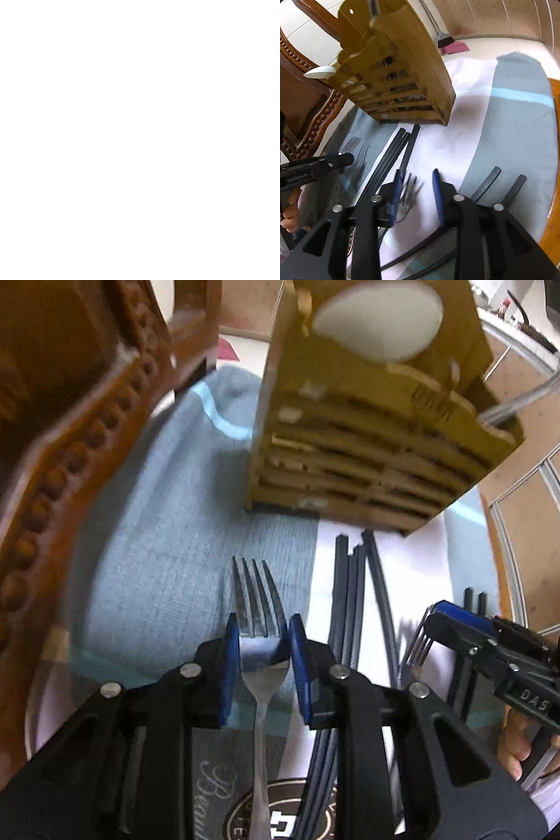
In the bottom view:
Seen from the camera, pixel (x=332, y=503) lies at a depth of 16.7 cm.
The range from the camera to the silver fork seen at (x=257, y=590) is 13.8 cm.
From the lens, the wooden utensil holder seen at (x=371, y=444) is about 11.7 cm away.
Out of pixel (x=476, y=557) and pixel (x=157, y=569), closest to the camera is pixel (x=157, y=569).
